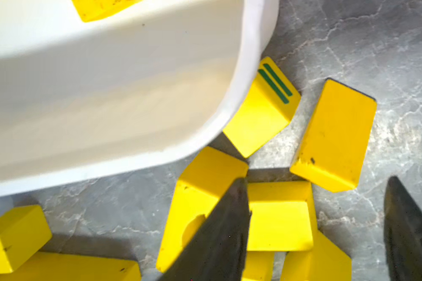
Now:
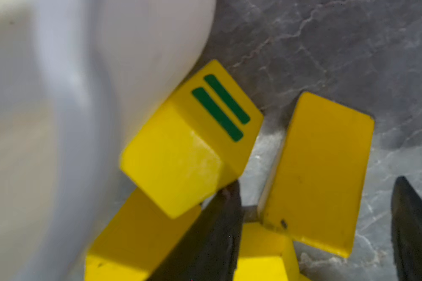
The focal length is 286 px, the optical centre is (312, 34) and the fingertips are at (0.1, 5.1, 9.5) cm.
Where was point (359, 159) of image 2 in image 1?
[365, 126]
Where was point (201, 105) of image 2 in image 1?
[264, 80]
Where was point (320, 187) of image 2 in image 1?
[336, 140]
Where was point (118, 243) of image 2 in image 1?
[199, 174]
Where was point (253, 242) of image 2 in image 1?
[285, 189]
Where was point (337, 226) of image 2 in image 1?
[348, 167]
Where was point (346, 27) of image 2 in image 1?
[358, 35]
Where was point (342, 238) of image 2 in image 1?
[351, 174]
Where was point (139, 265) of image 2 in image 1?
[211, 190]
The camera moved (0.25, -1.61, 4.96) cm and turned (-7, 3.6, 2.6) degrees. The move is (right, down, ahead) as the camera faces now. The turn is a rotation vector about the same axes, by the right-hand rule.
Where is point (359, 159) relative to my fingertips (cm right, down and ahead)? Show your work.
Match in image 1: (365, 126)
Lens distortion: small
Corrected for the turn = (365, 126) rotated by (7, -3.6, -2.6) degrees = (348, 86)
Disparity in y = 86 - 159 = -73 px
Pixels from centre = 86 - 34 = 52 px
Depth = (focal length * move down - pixels from centre * move ahead) / disparity = (286 * (-1.61) - 52 * 4.96) / (-73) = (-460.46 - 257.92) / (-73) = -718.38 / (-73) = 9.8 cm
Right of the camera ~ 1.6 cm
Down from the camera ~ 4.0 cm
From the fingertips = (right, down, depth) - fingertips = (1.6, 4.0, 9.8) - (0.1, 5.1, 9.5) = (1.5, -1.1, 0.3) cm
Would the fingertips close on that exact spot? maybe
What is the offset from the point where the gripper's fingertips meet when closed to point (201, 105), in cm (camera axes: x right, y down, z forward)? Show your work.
Match in image 1: (264, 80)
Lens distortion: small
Corrected for the turn = (264, 80) rotated by (7, -3.6, -2.6) degrees = (247, 48)
Disparity in y = 48 - 105 = -57 px
Pixels from centre = 48 - 34 = 14 px
Depth = (focal length * move down - pixels from centre * move ahead) / disparity = (286 * (-1.61) - 14 * 4.96) / (-57) = (-460.46 - 69.44) / (-57) = -529.9 / (-57) = 9.3 cm
Right of the camera = (x - centre x) * depth / focal length = (201 - 312) * 9.3 / 286 = -3.6 cm
Down from the camera = (y - centre y) * depth / focal length = (105 - 34) * 9.3 / 286 = 2.3 cm
From the fingertips = (right, down, depth) - fingertips = (-3.6, 2.3, 9.3) - (0.1, 5.1, 9.5) = (-3.7, -2.8, -0.2) cm
Would the fingertips close on that exact spot? no
